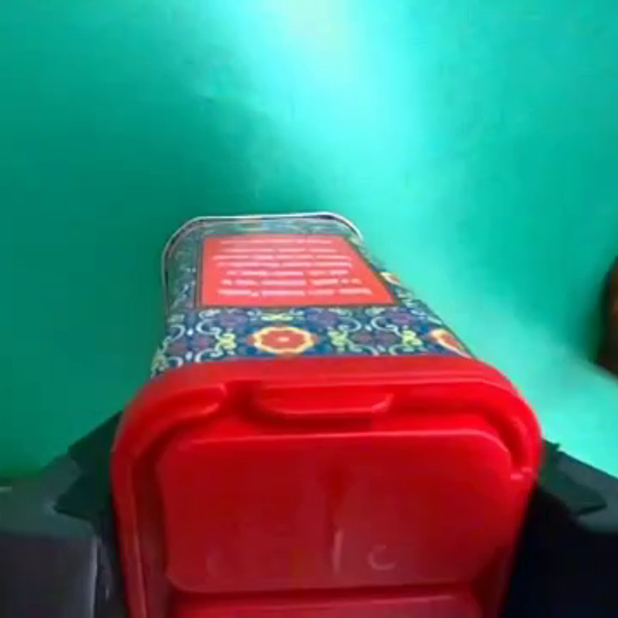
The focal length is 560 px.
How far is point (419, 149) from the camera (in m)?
0.143
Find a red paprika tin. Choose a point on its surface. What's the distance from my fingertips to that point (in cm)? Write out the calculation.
Where the fingertips would meet: pixel (296, 404), depth ≈ 10.9 cm
Red paprika tin: pixel (328, 456), depth ≈ 6.1 cm
Forward = object depth − fingertip depth = 6.1 − 10.9 = -4.8 cm
Right of the fingertips ≈ -0.1 cm
Down from the fingertips ≈ -0.2 cm
Total distance = √(forward² + right² + down²) = √((-4.8)² + (-0.1)² + (-0.2)²) = 4.8 cm
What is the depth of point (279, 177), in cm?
14.3
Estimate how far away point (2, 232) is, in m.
0.143
